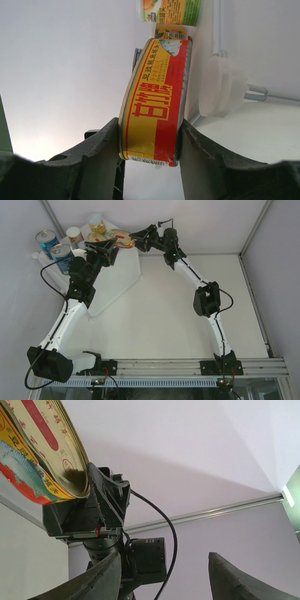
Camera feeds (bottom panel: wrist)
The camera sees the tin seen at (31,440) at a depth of 17cm.
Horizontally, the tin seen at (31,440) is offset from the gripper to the left.
